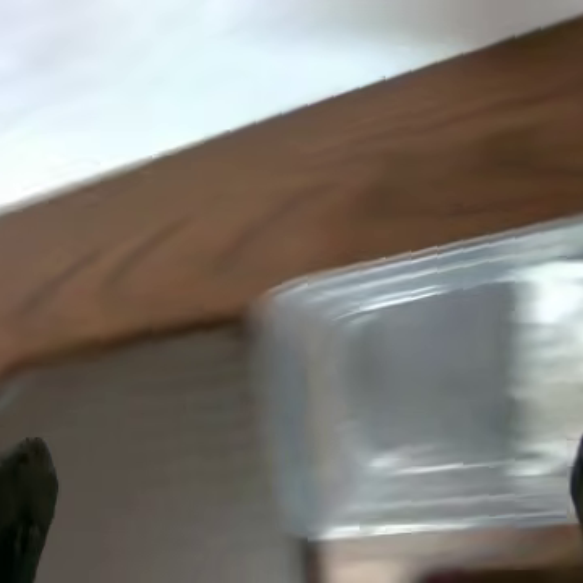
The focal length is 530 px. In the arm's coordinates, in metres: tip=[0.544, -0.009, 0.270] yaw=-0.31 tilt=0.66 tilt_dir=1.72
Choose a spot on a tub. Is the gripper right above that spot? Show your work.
Tub: at (439, 404)
Where the gripper would land: (436, 403)
Offset right in the image ≈ 0.002 m
Offset up in the image ≈ 0.000 m
Image right, in the arm's axes = (cos(yaw), sin(yaw)) = (cos(-0.31), sin(-0.31)) = (0.952, -0.305)
Image up, in the arm's axes = (-sin(yaw), cos(yaw)) = (0.305, 0.952)
Move = offset right × image right + offset up × image up = 0.002 × (0.952, -0.305) + 0.000 × (0.305, 0.952) = (0.002, -0.001) m
Target = tip + move = (0.544, -0.009) + (0.002, -0.001) = (0.546, -0.010) m
Length of the move = √(0.002² + (-0.001)²) = 0.002 m
Lined up (within 0.02 m)? 0.002 < 0.02, so yes
